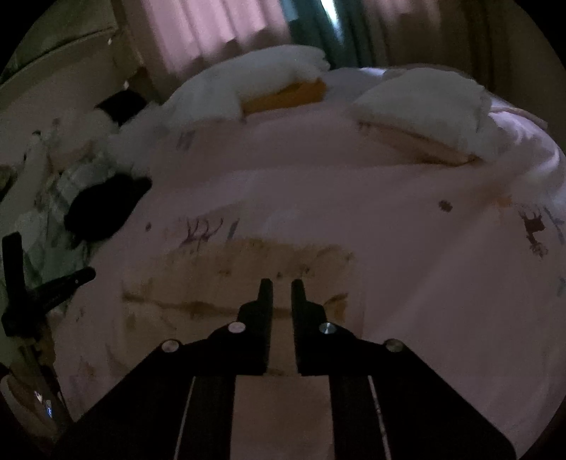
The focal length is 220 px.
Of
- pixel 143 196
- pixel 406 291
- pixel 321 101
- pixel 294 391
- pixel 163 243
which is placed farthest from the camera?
pixel 143 196

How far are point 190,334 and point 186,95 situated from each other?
0.61 metres

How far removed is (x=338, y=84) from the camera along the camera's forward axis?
0.59 m

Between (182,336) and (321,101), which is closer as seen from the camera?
(182,336)

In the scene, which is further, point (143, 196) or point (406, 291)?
point (143, 196)

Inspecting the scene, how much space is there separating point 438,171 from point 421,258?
0.550 feet

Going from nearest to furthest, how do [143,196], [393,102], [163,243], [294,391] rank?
[294,391], [393,102], [163,243], [143,196]

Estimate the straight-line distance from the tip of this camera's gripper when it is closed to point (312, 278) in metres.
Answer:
0.12

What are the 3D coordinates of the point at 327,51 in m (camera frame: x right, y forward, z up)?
(0.230, 0.793, 0.896)

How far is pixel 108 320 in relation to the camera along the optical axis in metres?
0.28

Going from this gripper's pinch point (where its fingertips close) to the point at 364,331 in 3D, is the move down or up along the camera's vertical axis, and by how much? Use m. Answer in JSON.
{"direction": "down", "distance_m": 0.060}

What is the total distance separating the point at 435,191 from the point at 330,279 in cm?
21.4

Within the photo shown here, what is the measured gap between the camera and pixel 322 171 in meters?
0.38

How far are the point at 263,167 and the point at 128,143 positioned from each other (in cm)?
69.7

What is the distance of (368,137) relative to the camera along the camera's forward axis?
0.36 meters

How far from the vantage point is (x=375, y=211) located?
285mm

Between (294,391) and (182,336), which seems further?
(182,336)

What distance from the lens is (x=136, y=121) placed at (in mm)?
790

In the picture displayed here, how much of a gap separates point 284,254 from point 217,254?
0.342ft

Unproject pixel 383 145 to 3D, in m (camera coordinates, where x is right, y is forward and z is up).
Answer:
(0.189, 0.352, 0.160)

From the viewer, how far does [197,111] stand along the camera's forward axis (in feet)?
1.66

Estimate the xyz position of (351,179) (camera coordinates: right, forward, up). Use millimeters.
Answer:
(113, 338, 86)

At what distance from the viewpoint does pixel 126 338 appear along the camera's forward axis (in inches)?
9.65

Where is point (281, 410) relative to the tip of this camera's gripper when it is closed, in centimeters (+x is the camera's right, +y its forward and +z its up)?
(-0.1, 2.0, -12.5)

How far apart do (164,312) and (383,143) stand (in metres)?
0.46

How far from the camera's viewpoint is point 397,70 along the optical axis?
0.35 meters

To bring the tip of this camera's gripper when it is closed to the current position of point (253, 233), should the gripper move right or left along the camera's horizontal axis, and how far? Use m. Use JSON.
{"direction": "left", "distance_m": 0.044}
